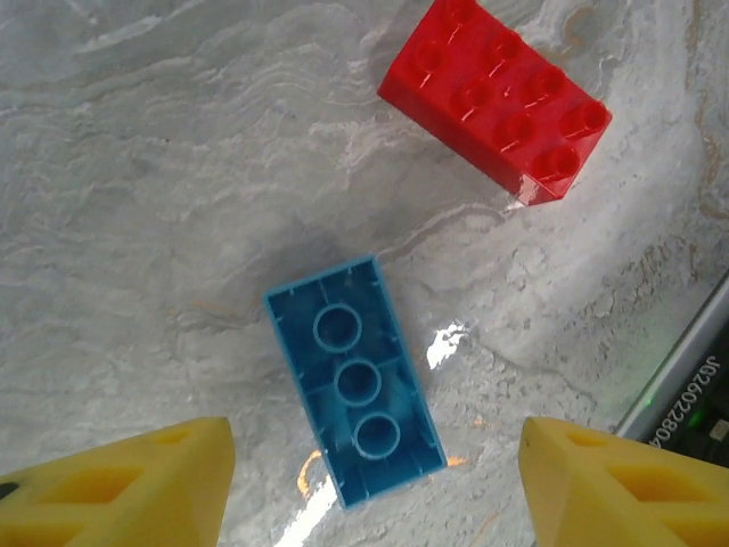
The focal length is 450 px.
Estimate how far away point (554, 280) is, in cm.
15.4
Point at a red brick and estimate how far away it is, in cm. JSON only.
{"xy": [497, 98], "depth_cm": 12.6}
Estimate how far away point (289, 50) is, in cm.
13.6
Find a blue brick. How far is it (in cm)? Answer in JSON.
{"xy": [354, 393], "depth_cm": 12.4}
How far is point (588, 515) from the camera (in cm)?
6.5
